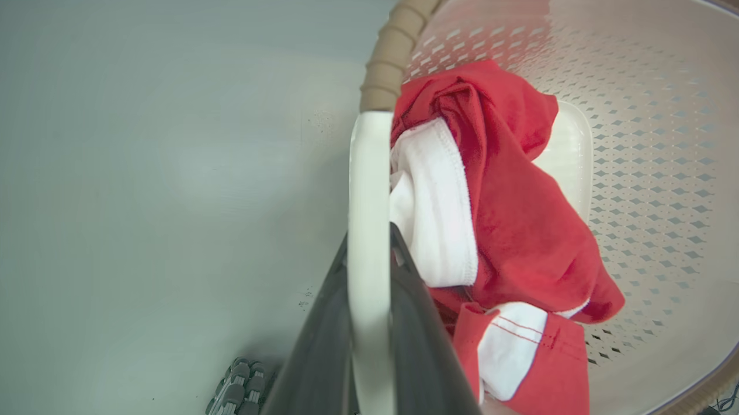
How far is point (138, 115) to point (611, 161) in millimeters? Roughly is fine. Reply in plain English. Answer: Approximately 505 mm.
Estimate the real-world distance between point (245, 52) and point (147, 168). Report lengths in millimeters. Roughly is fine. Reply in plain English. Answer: I'd say 187 mm.
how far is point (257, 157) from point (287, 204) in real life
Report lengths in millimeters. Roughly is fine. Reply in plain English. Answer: Somewhere around 72 mm.
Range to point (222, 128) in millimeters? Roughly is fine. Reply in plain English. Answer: Roughly 360 mm from the viewpoint.
